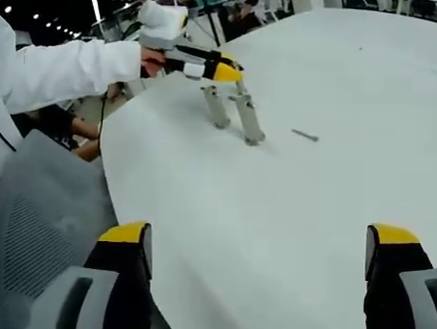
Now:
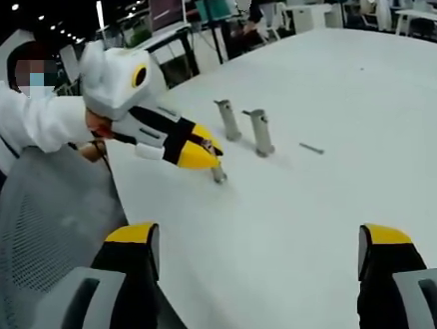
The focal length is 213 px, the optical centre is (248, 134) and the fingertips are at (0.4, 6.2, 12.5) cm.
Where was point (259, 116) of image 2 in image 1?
[245, 102]
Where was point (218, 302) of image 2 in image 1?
[216, 296]
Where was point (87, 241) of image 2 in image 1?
[78, 241]
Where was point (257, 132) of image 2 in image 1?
[244, 119]
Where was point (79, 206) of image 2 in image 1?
[70, 207]
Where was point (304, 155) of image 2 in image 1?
[297, 142]
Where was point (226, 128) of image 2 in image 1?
[214, 115]
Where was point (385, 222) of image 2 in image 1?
[391, 221]
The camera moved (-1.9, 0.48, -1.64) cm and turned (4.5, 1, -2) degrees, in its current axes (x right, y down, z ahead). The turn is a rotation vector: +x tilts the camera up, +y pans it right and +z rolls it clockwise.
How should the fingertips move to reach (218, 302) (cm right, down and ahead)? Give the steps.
Match in image 1: (216, 296)
Lens distortion: too large to triangulate
Estimated depth ≈ 14.6 cm
Right of the camera ≈ -2.6 cm
Down from the camera ≈ 15.0 cm
From the fingertips = (right, down, depth) - fingertips = (-2.6, 15.0, 14.6) - (0.4, 6.2, 12.5) = (-3.0, 8.8, 2.1) cm
Between the fingers? no
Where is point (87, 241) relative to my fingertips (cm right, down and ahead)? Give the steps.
Match in image 1: (78, 241)
Lens distortion: too large to triangulate
Estimated depth ≈ 18.0 cm
Right of the camera ≈ -19.8 cm
Down from the camera ≈ 13.1 cm
From the fingertips = (right, down, depth) - fingertips = (-19.8, 13.1, 18.0) - (0.4, 6.2, 12.5) = (-20.2, 6.9, 5.5) cm
Between the fingers? no
